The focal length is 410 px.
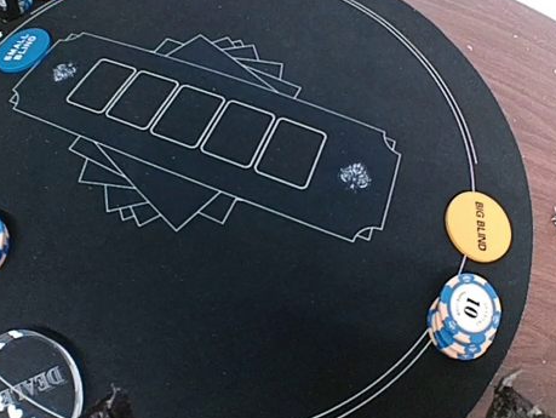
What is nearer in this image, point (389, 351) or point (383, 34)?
point (389, 351)

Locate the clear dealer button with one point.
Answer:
[29,388]

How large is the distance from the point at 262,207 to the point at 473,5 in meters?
0.346

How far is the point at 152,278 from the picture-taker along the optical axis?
0.206 m

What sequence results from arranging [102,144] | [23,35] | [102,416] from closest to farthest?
1. [102,416]
2. [102,144]
3. [23,35]

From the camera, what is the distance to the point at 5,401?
0.525ft

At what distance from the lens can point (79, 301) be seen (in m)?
0.194

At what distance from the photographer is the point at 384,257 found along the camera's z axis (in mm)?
225

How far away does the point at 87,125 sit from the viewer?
9.60 inches

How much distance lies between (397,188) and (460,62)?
0.158 metres

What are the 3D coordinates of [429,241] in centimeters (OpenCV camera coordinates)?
(9.0, 2.0, 23.3)

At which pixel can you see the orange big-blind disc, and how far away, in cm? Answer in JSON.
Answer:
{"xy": [477, 227], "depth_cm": 23.8}

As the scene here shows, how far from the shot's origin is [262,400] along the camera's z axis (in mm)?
183

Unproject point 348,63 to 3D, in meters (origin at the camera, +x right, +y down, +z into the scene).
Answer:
(0.053, -0.110, 0.296)

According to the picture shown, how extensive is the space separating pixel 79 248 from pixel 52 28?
20.3 cm

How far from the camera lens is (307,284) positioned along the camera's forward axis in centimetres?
21.4

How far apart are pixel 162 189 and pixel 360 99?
0.148 meters

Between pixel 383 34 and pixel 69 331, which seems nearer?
pixel 69 331

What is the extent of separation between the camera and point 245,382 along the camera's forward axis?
187 millimetres
